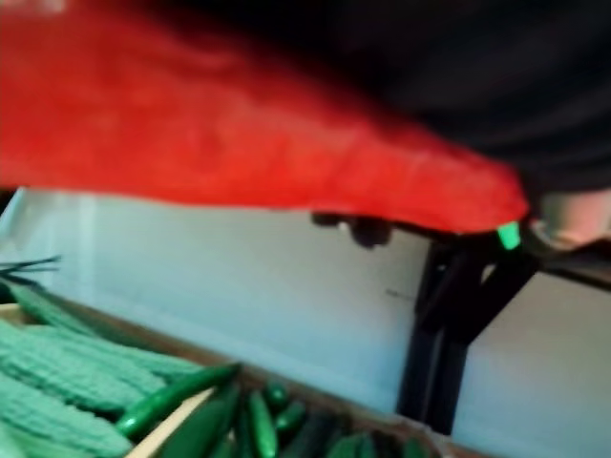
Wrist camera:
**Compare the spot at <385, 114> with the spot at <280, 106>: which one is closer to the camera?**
The spot at <280, 106>

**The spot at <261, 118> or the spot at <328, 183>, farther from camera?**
The spot at <328, 183>

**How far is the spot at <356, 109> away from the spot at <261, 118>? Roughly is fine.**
0.04 metres

